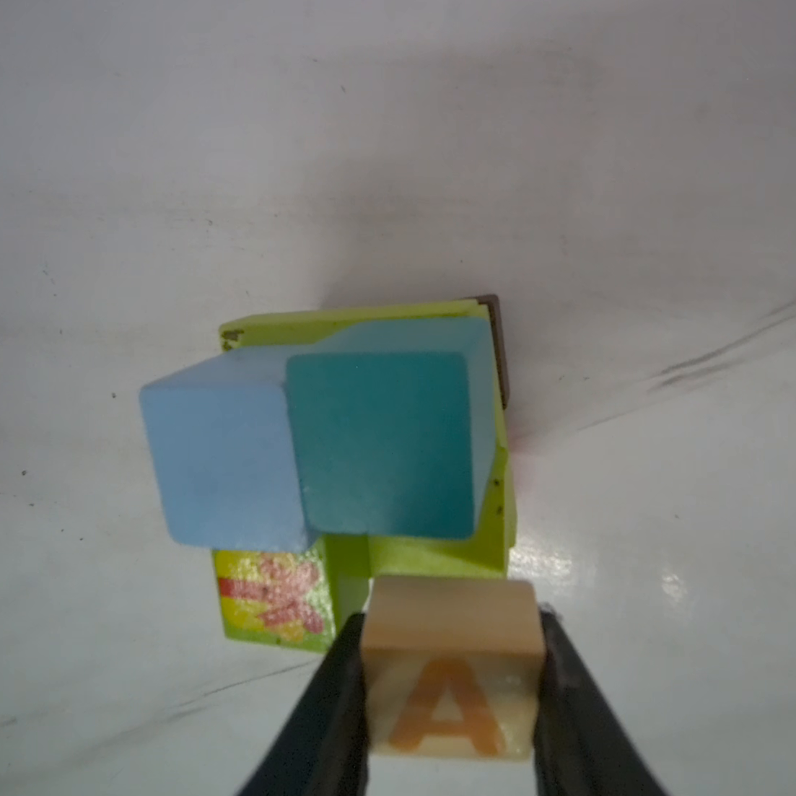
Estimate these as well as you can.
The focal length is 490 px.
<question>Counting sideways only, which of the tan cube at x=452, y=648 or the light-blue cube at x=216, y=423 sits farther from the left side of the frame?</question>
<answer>The tan cube.</answer>
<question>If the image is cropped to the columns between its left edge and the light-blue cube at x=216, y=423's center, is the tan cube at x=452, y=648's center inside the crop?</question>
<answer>No.</answer>
